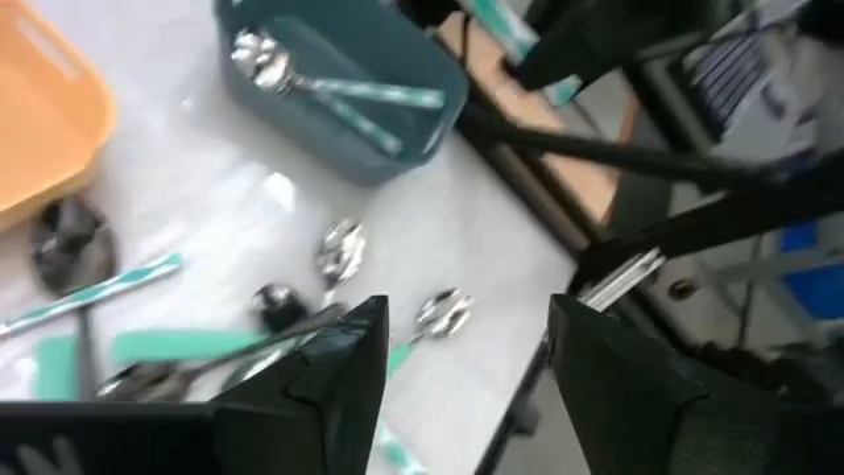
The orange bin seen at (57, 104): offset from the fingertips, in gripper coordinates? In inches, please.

In the end effector's own frame, reaching the orange bin seen at (57, 104) takes a move of 10.4in to the left, 1.7in up and 8.2in forward.

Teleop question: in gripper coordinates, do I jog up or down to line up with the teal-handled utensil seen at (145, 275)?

You'd move down.

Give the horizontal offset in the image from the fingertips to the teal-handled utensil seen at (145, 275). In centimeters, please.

20.5cm to the left or so.

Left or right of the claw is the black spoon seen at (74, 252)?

Left, judging by the image.

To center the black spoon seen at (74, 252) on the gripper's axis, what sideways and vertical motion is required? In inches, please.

Move the gripper 9.2in to the left and 1.7in down.

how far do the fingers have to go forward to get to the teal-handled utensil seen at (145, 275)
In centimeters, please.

Around 17.1cm to go.

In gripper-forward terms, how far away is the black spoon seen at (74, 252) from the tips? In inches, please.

I'd say 6.0in.

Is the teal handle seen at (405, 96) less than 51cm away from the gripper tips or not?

Yes.

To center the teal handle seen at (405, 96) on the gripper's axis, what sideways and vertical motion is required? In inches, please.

Move 1.2in to the left and 1.8in up.

